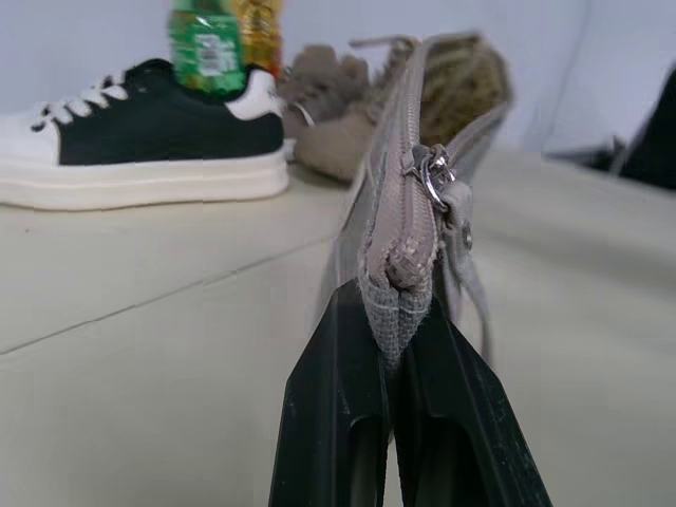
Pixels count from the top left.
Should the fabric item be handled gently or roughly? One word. Gently
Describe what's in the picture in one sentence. A black two-jaw gripper holds the end of a greyish zippered fabric item over a pale surface, with a black and white sneaker, a green bottle and some brownish items behind it.
What's the camera's distance to the metal slider @ [435, 182] in millimeters? Return JSON. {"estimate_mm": 82}
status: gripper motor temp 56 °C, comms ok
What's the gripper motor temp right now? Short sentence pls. The gripper motor is at 56 °C.
Order the spot at [89, 337] and the spot at [163, 213] by distance to the camera: which is closest? Return JSON. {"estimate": "spot at [89, 337]"}
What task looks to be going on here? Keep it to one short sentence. The gripper is holding a zippered fabric item by its end, possibly to work the zipper or move it.
Relative to the camera, is the spot at [164, 189] nearer than the spot at [131, 301]? Return JSON. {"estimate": false}
